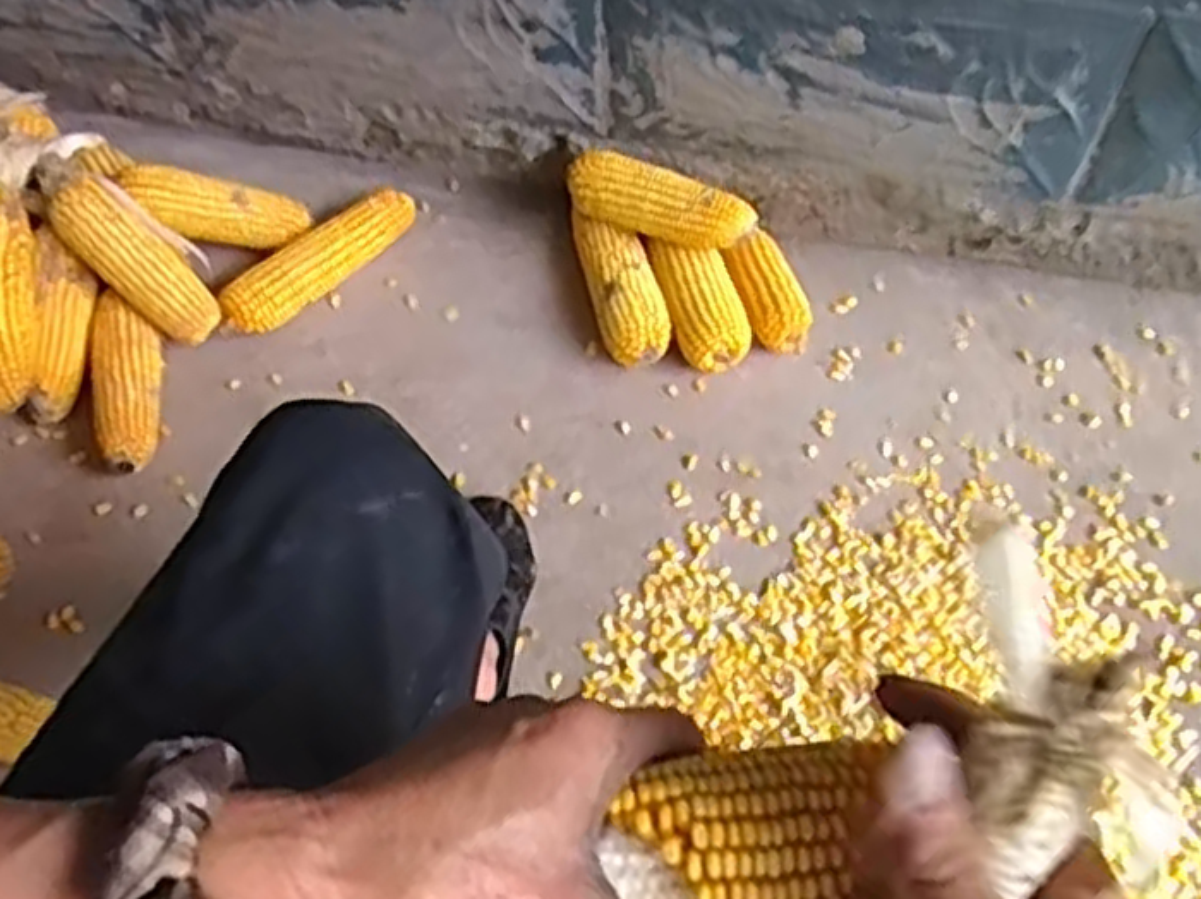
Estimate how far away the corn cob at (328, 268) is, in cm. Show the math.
Endpoints: (225, 323), (413, 199)
Physical size ≈ 21.4 cm
Size in pixels = √((413 − 225)² + (323 − 199)²) = 225 px
Focal length ≈ 1150 px
Depth = focal length × physical size ÷ size in pixels = 1150 × 21.4 ÷ 225 = 109.4 cm
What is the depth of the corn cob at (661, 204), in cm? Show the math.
Endpoints: (567, 171), (752, 230)
Physical size ≈ 17.4 cm
Size in pixels = √((752 − 567)² + (230 − 171)²) = 194 px
Depth = focal length × physical size ÷ size in pixels = 1150 × 17.4 ÷ 194 = 103.1 cm
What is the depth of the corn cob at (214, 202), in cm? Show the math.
Endpoints: (115, 177), (310, 226)
Physical size ≈ 18.8 cm
Size in pixels = √((310 − 115)² + (226 − 177)²) = 201 px
Depth = focal length × physical size ÷ size in pixels = 1150 × 18.8 ÷ 201 = 107.6 cm
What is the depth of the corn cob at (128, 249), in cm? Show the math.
Endpoints: (39, 166), (217, 327)
Physical size ≈ 21.1 cm
Size in pixels = √((217 − 39)² + (327 − 166)²) = 240 px
Depth = focal length × physical size ÷ size in pixels = 1150 × 21.1 ÷ 240 = 101.1 cm
